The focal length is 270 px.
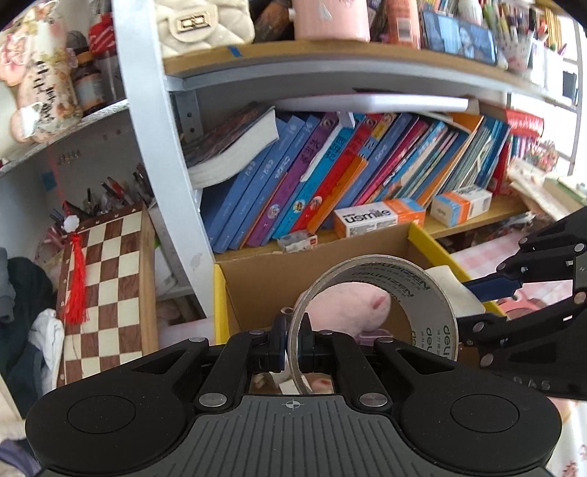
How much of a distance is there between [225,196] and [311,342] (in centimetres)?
32.2

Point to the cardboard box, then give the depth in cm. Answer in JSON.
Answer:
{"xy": [257, 290], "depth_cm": 30.5}

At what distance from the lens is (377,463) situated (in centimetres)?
3.9

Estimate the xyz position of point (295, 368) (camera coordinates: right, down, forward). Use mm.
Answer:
(0, 42, 94)

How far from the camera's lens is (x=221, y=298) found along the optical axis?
0.803 ft

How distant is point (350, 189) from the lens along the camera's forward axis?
1.373ft

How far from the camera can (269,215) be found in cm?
40.7

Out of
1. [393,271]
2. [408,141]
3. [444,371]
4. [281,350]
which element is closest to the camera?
[444,371]

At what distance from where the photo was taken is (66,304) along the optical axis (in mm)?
255

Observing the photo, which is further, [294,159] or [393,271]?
[294,159]

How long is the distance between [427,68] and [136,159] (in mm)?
581

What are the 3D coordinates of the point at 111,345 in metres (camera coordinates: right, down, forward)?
(-0.200, 0.102, 0.239)

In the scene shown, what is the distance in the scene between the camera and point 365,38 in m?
0.224

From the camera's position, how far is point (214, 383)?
0.215ft

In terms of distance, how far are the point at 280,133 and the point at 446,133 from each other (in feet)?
1.020

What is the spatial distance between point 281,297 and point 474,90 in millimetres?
744

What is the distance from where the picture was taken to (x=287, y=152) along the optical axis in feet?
1.210

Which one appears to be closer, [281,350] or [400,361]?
[400,361]

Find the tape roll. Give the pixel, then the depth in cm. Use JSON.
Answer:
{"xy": [382, 305], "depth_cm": 27.3}
